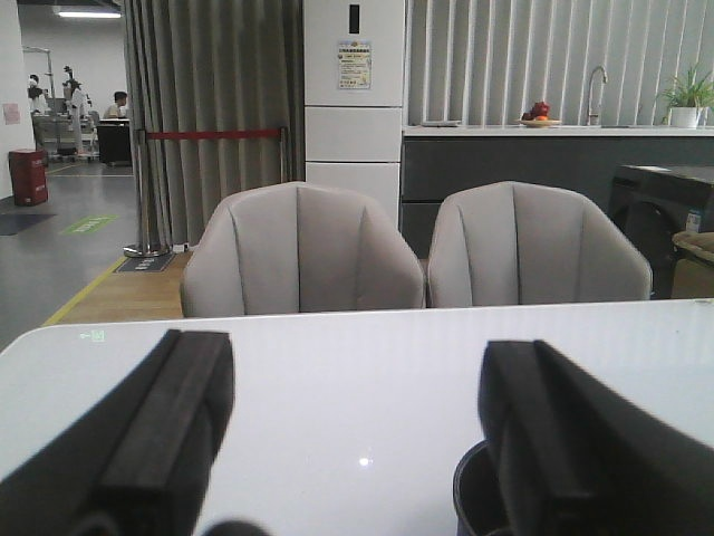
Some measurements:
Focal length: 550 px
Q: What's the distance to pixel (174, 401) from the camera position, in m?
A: Looks like 0.091 metres.
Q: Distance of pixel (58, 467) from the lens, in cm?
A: Maybe 7.4 centimetres.
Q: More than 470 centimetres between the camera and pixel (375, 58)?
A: No.
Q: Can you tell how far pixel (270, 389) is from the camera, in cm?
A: It's 67.1 centimetres away.
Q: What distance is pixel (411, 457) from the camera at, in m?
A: I'd estimate 0.543 metres.
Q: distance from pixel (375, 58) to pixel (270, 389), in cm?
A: approx 261.0 centimetres
